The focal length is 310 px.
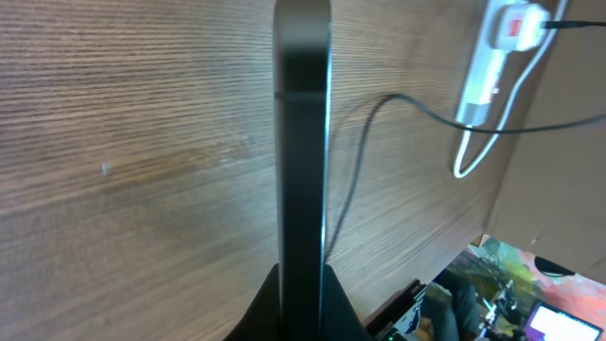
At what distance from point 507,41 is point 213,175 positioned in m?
0.369

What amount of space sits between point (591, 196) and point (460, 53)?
55.6cm

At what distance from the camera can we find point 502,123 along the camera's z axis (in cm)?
57.6

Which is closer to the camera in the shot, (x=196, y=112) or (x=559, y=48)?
(x=196, y=112)

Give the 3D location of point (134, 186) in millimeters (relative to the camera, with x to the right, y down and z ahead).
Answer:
(-91, 8, 165)

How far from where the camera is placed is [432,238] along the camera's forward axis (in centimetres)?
55.1

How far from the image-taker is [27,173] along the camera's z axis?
0.434ft

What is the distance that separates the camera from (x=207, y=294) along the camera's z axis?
0.755 feet

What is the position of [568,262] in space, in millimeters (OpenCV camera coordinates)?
(626, 216, 717)

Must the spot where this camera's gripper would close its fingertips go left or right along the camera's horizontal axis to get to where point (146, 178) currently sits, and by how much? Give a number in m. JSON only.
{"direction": "left", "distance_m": 0.085}

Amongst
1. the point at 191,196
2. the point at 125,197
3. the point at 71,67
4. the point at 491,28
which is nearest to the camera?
the point at 71,67

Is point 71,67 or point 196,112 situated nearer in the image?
point 71,67

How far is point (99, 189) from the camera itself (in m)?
0.154

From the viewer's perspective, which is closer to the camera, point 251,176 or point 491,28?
point 251,176

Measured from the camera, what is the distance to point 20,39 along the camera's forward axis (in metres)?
0.117

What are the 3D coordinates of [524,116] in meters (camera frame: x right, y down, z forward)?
(0.501, -0.124, 0.690)

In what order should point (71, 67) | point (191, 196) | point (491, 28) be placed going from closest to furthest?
point (71, 67) → point (191, 196) → point (491, 28)

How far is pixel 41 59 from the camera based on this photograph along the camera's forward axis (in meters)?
0.122

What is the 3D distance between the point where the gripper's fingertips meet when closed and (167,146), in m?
0.115

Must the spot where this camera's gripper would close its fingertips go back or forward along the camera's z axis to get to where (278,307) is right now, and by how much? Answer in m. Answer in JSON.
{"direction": "back", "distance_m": 0.028}

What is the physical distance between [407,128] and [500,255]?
228.3 centimetres

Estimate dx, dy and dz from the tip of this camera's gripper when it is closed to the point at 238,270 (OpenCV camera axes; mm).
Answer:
(-51, 45, 148)

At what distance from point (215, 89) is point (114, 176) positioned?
0.233 feet

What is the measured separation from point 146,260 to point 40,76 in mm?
112

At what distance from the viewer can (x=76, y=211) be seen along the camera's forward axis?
150 mm

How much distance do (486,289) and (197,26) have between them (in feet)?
7.626

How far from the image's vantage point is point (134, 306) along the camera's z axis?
19.1cm
